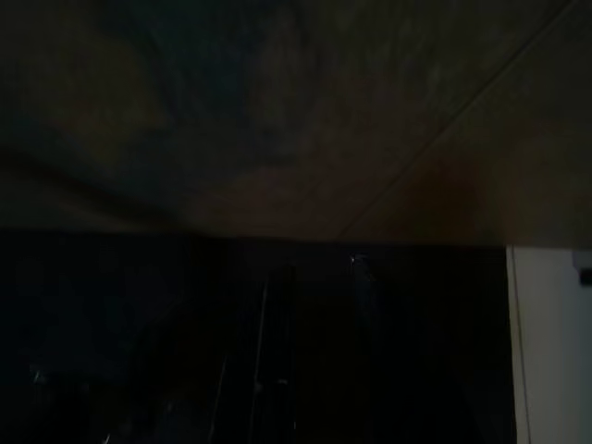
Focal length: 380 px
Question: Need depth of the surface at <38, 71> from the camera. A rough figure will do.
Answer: 19 centimeters

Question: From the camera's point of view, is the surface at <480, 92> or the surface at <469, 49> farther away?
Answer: the surface at <480, 92>

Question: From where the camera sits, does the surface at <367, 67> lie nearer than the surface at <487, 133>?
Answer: yes

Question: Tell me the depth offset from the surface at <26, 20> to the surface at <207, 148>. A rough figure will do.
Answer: 12 centimeters

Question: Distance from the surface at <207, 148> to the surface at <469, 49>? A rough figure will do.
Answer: 18 centimeters

